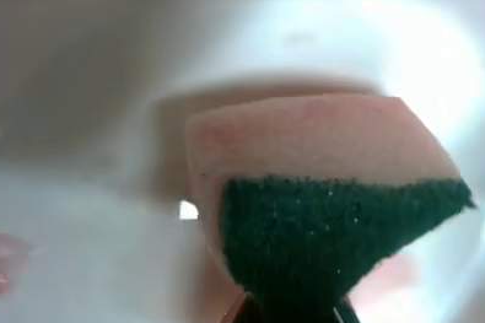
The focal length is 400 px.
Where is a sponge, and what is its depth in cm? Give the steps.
Pixel: (325, 178)
Edge pixels: (186, 142), (403, 245)
Apparent span = sqrt((403 - 186)^2 + (245 - 142)^2) = 240 px
Actual span: about 5.1 cm
Distance = focal length * actual span / apparent span = 400 * 5.1 / 240 = 8.5 cm
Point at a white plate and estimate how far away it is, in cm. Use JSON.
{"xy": [134, 32], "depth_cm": 8.0}
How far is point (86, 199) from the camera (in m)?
0.097
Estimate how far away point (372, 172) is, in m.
0.081
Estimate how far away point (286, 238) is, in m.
0.077
